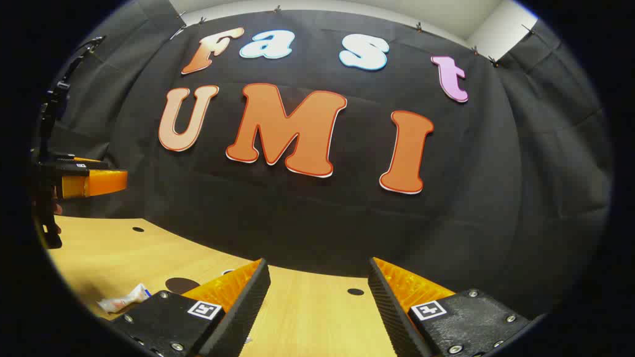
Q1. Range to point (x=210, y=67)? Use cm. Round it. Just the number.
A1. 64

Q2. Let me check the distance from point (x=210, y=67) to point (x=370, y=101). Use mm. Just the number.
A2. 693

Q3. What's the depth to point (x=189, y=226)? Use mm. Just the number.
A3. 667

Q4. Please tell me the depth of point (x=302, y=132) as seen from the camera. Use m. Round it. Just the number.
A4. 0.63

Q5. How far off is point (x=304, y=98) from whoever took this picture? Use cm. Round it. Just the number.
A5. 62

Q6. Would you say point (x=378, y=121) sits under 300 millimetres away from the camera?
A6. nope

